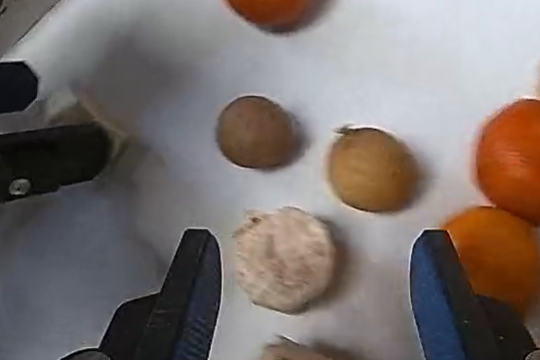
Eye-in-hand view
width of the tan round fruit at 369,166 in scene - 2.5 centimeters
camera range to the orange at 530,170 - 14.7 centimeters
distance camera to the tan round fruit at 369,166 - 16.3 centimeters
